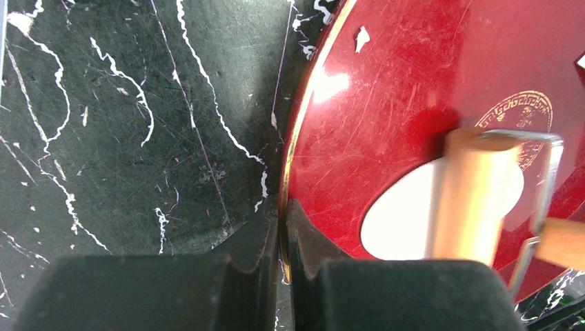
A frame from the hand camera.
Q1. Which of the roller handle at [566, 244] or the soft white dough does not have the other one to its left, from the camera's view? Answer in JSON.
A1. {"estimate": "the soft white dough"}

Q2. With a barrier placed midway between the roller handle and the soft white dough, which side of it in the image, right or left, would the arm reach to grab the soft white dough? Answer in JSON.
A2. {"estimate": "left"}

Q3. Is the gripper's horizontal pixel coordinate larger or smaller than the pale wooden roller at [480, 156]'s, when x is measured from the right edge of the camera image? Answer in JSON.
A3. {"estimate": "larger"}

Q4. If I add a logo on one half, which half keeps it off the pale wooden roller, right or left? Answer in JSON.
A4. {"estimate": "left"}

